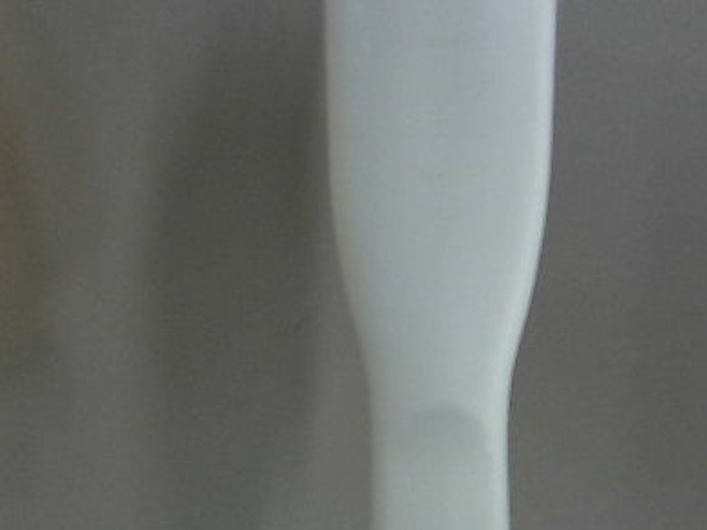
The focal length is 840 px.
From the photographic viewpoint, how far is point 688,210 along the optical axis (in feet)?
0.958

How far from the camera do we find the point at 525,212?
0.135 meters

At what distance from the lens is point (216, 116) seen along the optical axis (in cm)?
28.4

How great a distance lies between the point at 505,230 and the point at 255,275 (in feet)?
0.539

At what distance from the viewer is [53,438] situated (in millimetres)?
289

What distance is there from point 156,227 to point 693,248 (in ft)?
0.612

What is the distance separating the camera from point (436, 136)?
0.132m

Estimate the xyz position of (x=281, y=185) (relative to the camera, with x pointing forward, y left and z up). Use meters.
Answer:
(0.286, 0.025, 0.027)

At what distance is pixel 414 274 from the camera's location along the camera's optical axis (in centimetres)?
13.3

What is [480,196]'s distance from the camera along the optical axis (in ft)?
0.435

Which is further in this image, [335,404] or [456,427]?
[335,404]

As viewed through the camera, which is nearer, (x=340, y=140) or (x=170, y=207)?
(x=340, y=140)

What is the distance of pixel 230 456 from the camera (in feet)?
0.955

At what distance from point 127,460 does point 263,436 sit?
0.048 metres

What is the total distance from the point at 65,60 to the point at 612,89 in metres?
0.184

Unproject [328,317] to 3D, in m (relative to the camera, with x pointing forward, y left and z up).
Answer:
(0.289, 0.009, -0.018)

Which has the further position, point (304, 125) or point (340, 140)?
point (304, 125)

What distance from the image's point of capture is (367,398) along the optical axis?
0.956ft

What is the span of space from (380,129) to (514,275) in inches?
1.26

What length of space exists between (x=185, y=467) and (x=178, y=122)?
0.391ft

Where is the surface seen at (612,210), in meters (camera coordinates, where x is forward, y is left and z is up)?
(0.291, -0.090, 0.019)
